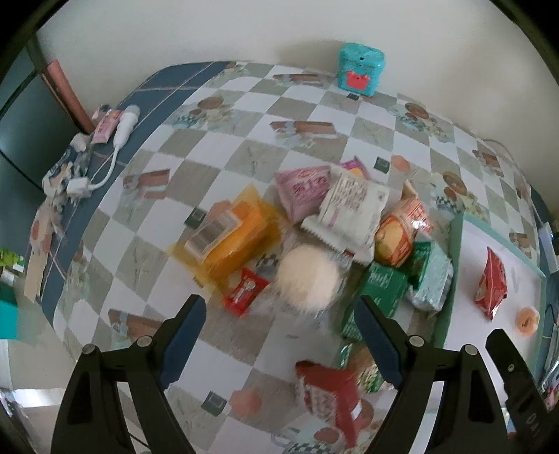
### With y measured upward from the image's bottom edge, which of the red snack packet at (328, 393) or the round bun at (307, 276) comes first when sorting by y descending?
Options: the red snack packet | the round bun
the round bun

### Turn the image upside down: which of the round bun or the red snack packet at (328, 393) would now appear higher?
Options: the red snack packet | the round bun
the red snack packet

